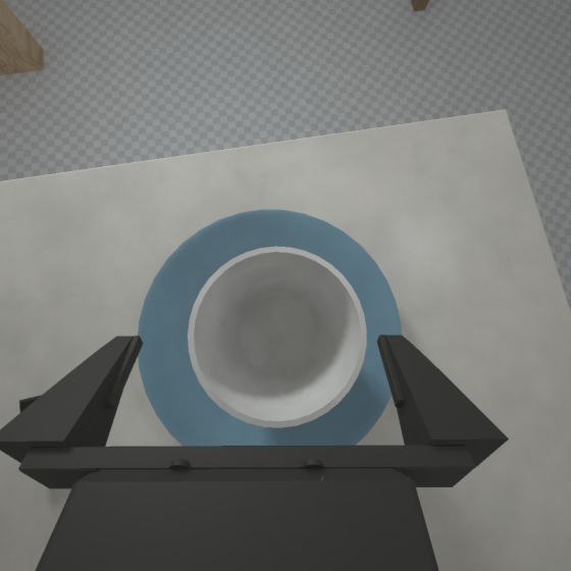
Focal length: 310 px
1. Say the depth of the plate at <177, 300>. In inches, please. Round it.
~9 in.
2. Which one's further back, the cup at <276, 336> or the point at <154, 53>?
The point at <154, 53>.
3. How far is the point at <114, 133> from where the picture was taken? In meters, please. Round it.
~1.12 m.
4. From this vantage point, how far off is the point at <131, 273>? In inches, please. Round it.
~9 in.
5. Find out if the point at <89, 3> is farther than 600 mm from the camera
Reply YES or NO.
YES.
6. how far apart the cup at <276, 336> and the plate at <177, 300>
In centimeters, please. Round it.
~8 cm.
